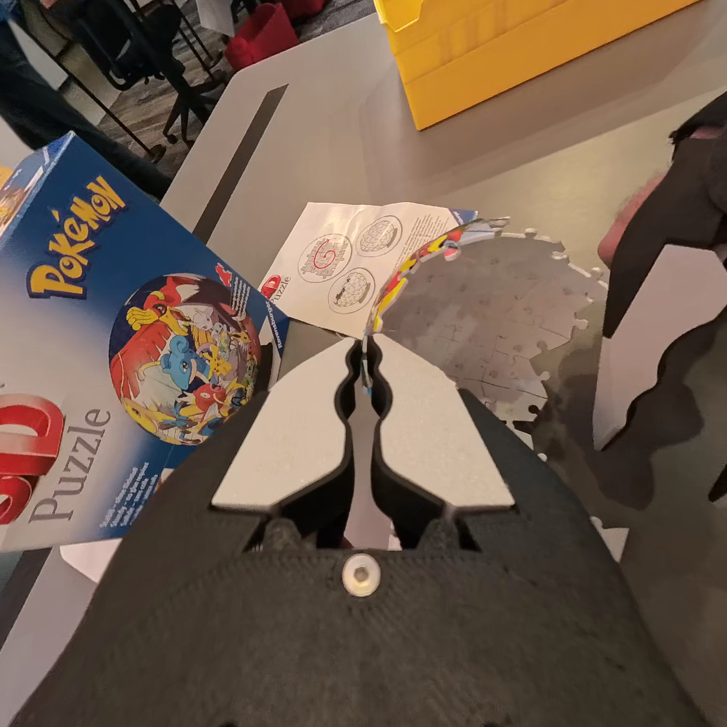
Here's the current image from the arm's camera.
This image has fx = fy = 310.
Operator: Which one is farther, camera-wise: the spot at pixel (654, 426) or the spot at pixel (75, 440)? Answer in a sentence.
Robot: That would be the spot at pixel (654, 426).
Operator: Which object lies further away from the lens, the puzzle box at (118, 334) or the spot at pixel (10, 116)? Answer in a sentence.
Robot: The spot at pixel (10, 116) is more distant.
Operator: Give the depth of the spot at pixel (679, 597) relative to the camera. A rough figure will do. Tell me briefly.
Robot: 0.15 m.
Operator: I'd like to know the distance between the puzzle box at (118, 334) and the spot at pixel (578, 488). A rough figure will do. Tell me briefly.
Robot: About 0.27 m apart.
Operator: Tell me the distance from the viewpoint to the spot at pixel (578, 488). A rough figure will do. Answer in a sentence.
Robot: I'd say 0.18 m.
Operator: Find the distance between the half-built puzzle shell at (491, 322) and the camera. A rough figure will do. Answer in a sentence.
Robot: Its depth is about 0.19 m.
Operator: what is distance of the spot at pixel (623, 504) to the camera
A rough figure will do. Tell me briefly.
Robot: 0.17 m, roughly.
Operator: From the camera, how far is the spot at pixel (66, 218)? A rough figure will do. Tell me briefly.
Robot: Around 0.15 m.
